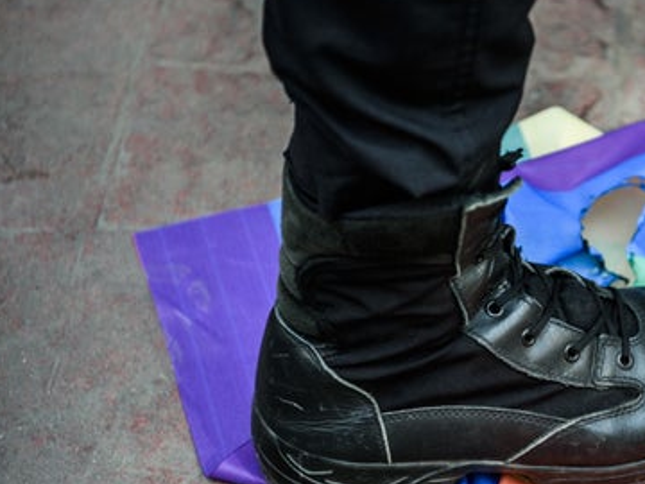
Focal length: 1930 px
Query: Of the two, the scuffed black leather boot at 490,368 and the point at 52,63, which one is farther back?
Result: the point at 52,63
Query: How far into the scene is the boot ankle collar at 391,226, counting from the camera?
Result: 958 millimeters
Query: how far apart the boot sole at 436,475 and the boot ankle collar at 391,226
Result: 183 millimeters
